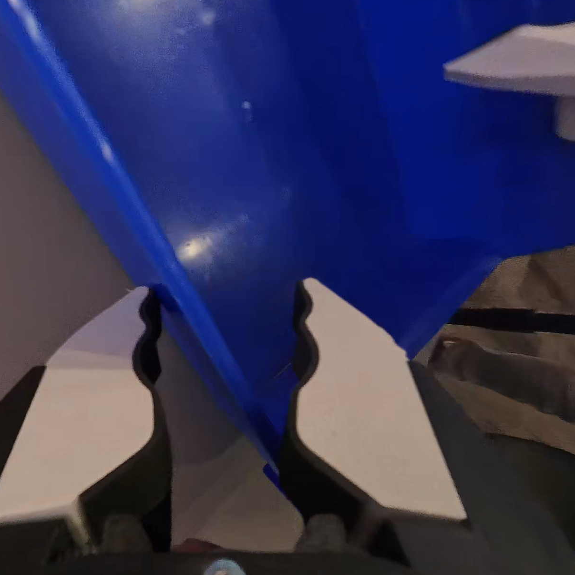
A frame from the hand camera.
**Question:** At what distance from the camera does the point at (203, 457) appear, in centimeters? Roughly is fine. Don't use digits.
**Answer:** Twenty centimetres

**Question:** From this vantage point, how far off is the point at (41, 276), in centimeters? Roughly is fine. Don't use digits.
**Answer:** Sixteen centimetres

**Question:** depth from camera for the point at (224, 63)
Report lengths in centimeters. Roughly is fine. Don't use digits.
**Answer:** Eighteen centimetres

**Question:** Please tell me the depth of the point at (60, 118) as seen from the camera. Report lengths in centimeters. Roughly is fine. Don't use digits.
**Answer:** Eight centimetres

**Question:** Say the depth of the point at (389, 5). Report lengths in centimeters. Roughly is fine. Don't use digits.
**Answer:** Twenty-two centimetres

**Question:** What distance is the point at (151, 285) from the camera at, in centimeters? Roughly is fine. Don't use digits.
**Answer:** Eleven centimetres

